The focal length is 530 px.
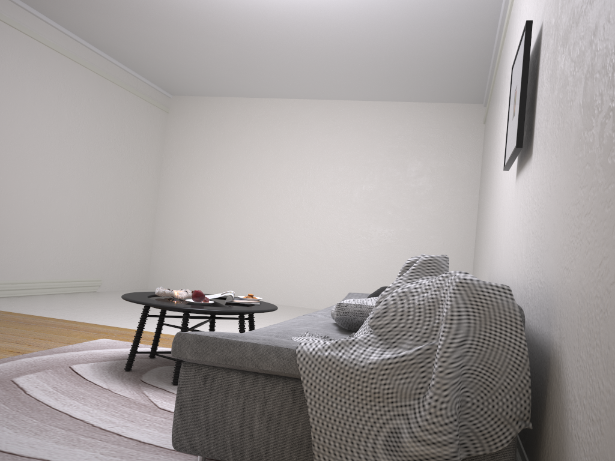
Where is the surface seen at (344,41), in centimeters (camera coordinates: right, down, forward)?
(17, -212, 594)

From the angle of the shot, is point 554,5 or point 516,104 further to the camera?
point 516,104

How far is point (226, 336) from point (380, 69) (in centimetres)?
562

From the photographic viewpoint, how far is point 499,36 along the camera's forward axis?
5.36m

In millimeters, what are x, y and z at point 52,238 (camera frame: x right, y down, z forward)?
(-3385, 92, 6521)

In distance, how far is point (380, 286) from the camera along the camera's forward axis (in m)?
7.84

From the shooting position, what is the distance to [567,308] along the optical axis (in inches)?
54.1

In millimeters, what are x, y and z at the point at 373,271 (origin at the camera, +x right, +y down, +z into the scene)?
(659, 591, 7876)

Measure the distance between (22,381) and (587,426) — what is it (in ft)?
8.65

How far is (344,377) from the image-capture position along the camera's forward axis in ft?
5.16

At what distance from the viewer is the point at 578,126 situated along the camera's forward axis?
1430 mm

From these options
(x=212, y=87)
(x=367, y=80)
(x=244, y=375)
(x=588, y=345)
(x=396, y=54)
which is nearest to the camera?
(x=588, y=345)

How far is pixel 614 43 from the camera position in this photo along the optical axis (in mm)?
1149

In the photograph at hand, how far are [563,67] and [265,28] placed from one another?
4.64 m

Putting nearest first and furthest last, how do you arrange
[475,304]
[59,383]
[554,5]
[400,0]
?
1. [475,304]
2. [554,5]
3. [59,383]
4. [400,0]

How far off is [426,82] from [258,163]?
9.55 ft

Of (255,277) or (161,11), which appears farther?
(255,277)

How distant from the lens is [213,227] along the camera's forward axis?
850 centimetres

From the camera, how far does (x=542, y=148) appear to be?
6.71ft

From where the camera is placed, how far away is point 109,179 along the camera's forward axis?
7.50 metres

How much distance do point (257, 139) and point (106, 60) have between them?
7.91 ft

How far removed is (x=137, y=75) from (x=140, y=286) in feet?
10.6

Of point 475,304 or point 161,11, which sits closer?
point 475,304
